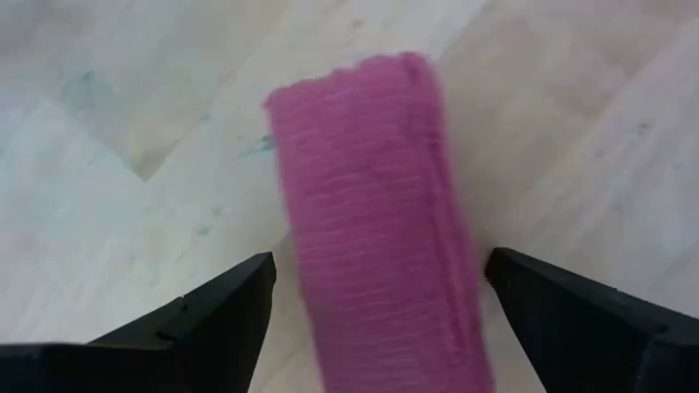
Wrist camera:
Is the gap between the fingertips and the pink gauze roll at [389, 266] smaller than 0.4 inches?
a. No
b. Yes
a. No
